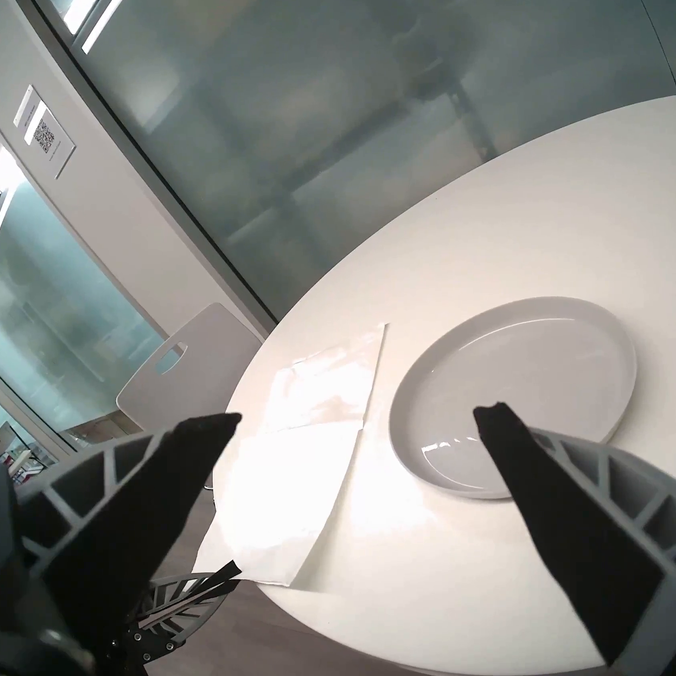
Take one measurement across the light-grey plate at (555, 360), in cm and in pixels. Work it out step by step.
True size ~ 18.1 cm
Edge pixels: (399, 459), (624, 329)
Size in pixels = sqrt((624 - 399)**2 + (459 - 329)**2) = 260 px
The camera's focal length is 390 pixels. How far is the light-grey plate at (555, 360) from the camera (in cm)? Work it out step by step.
Depth = focal length * true size / size in pixels = 390 * 18.1 / 260 = 27.2 cm
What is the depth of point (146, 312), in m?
1.572
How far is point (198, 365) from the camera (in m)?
1.119
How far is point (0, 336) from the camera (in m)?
2.571
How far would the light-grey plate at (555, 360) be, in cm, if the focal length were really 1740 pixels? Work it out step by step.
Depth = focal length * true size / size in pixels = 1740 * 18.1 / 260 = 121.1 cm
